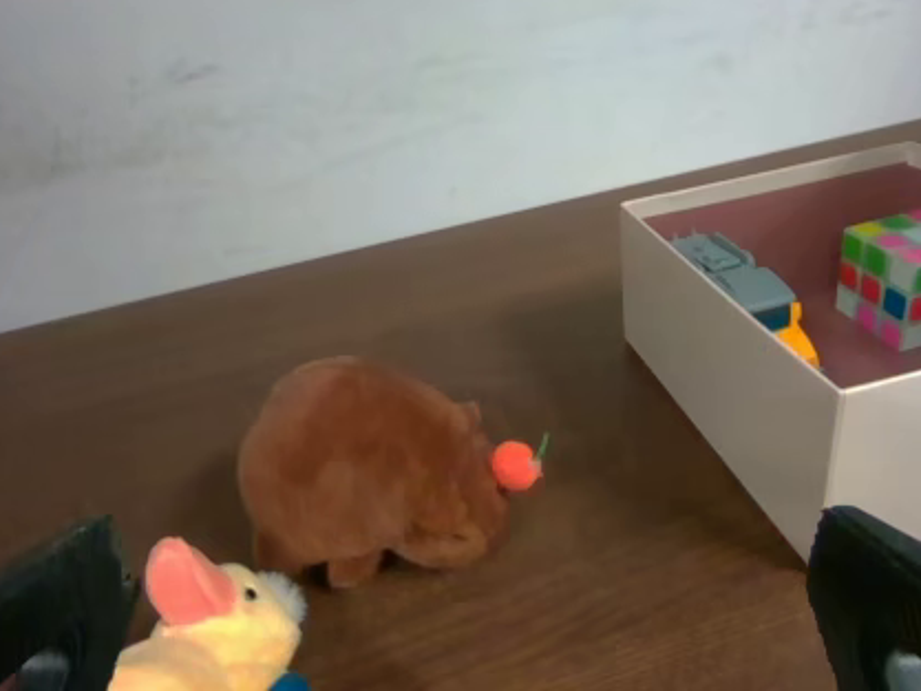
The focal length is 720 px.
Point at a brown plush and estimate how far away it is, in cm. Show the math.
Location: (365, 473)
Opposite edges: (242, 439), (506, 527)
Apparent size = sqrt((506 - 242)^2 + (527 - 439)^2) = 278 px
True size: about 11.8 cm
Depth = focal length * true size / apparent size = 720 * 11.8 / 278 = 30.6 cm
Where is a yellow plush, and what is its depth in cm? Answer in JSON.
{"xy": [199, 614], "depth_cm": 24.5}
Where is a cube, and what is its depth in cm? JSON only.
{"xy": [917, 277], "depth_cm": 37.7}
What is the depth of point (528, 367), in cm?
43.8
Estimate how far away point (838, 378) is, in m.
0.390
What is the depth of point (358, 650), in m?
0.282
